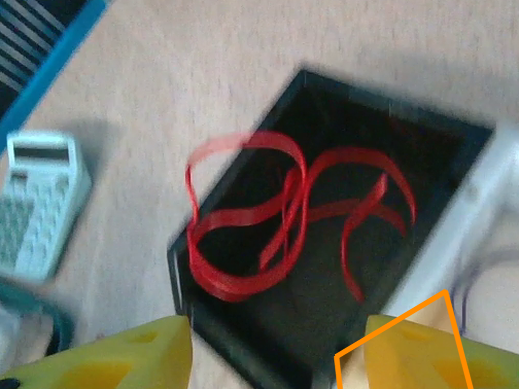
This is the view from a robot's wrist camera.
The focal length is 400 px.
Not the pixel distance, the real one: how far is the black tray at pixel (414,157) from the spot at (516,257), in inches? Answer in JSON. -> {"answer_in": 3.1}
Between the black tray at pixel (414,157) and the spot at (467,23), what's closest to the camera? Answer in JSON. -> {"answer": "black tray at pixel (414,157)"}
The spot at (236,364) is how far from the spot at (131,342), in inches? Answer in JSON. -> {"answer_in": 6.8}
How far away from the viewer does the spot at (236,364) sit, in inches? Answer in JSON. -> {"answer_in": 9.3}
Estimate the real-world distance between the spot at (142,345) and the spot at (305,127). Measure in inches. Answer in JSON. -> {"answer_in": 8.0}
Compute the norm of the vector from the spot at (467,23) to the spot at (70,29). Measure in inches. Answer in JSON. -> {"answer_in": 22.2}
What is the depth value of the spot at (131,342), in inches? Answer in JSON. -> {"answer_in": 3.1}
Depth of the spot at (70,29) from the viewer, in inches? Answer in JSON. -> {"answer_in": 24.2}
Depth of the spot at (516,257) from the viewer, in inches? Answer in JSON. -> {"answer_in": 8.7}
